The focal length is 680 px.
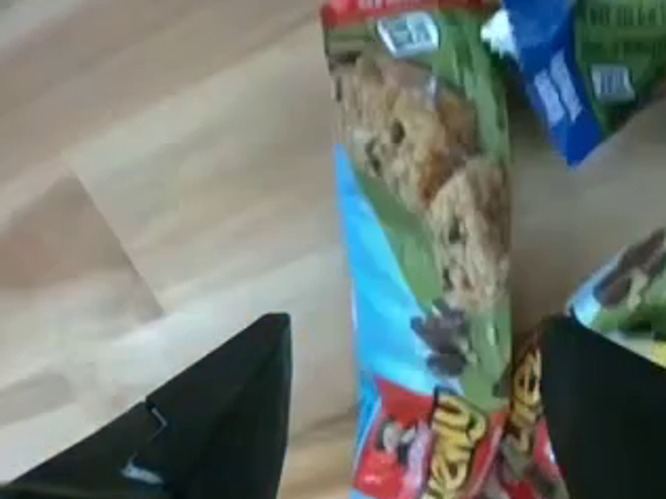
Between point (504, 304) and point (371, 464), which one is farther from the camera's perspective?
point (371, 464)

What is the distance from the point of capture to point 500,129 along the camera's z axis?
0.123 m

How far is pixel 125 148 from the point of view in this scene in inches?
5.83

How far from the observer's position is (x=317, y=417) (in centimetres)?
17.0

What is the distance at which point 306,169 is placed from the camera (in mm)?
146

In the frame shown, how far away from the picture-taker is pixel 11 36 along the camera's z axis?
5.56 inches

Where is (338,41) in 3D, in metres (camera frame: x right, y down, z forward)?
(0.001, -0.035, 0.112)

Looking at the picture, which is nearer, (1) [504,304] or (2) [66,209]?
(1) [504,304]

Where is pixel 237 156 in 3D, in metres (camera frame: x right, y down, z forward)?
(-0.020, -0.020, 0.146)

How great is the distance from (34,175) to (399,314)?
8.6 cm

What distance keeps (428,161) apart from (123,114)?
68 mm

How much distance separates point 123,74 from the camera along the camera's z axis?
0.142m

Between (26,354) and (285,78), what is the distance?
95 mm

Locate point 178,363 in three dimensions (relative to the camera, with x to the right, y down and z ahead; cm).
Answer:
(-3.7, 2.8, 16.8)

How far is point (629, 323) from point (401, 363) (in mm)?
45

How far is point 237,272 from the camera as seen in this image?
157 millimetres

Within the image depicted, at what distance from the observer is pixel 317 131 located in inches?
5.60

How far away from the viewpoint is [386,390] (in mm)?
148

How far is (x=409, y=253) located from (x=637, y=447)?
59 mm

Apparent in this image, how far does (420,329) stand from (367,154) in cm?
3.6
